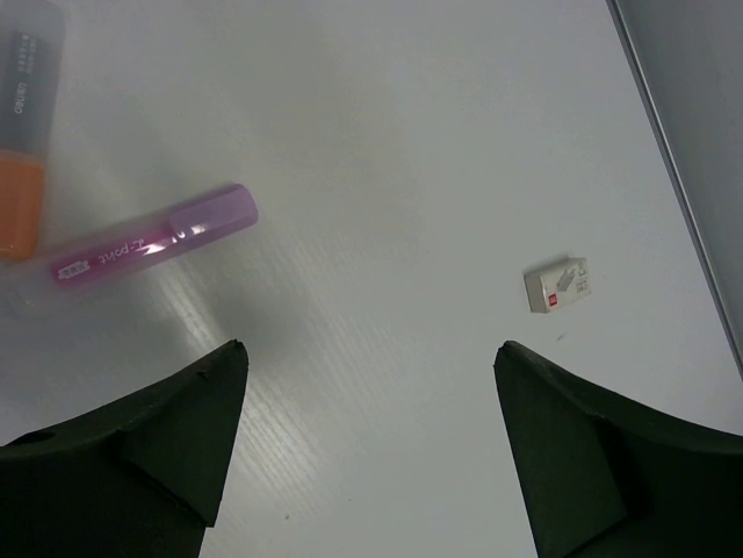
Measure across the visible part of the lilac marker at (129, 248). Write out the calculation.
Real size: about 2.3 cm
Opposite edges: (120, 226), (138, 271)
Size in the image = sqrt((138 - 120)^2 + (271 - 226)^2) = 48 px
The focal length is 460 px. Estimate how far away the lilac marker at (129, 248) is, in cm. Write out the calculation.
Depth = focal length * real size / size in the image = 460 * 2.3 / 48 = 22.0 cm
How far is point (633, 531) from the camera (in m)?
0.07
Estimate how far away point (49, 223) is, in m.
0.21
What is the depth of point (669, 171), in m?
0.46
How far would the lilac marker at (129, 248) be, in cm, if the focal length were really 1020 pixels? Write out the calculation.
Depth = focal length * real size / size in the image = 1020 * 2.3 / 48 = 48.9 cm
